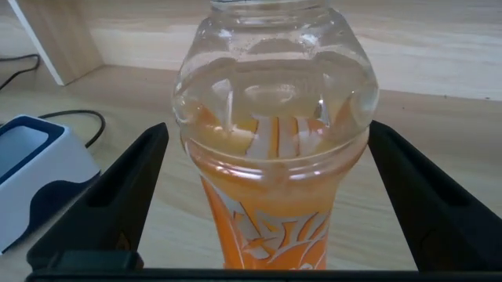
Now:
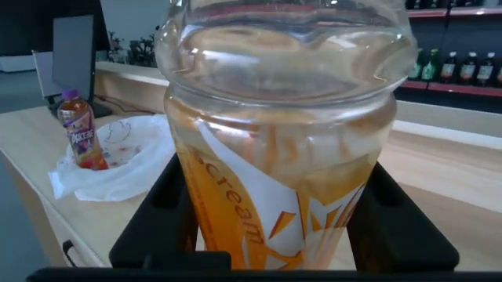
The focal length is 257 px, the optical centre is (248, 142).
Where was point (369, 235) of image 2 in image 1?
on the gripper
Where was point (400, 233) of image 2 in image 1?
on the gripper
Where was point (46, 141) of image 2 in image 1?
out of view
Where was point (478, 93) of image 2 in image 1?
out of view
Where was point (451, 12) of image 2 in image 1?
out of view
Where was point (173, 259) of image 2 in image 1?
on the gripper
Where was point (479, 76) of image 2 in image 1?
out of view
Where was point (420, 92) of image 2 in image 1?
out of view
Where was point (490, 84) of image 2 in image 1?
out of view
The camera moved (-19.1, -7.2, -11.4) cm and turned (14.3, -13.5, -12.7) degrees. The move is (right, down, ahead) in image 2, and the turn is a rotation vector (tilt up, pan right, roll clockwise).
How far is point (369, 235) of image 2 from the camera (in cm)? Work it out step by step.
Same point in image 1: it moves with the camera, so can't triangulate
Depth ≈ 8.0 cm
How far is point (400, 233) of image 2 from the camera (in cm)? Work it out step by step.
Same point in image 1: it moves with the camera, so can't triangulate
Depth ≈ 7.0 cm
